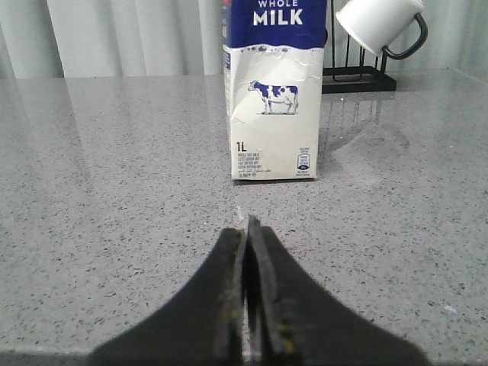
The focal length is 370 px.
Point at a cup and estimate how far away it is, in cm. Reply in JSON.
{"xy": [374, 22], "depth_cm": 51.1}
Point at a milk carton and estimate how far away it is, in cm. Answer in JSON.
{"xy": [275, 37], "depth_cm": 27.2}
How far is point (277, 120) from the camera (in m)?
0.296
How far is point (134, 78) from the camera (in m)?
0.733
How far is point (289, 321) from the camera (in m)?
0.063
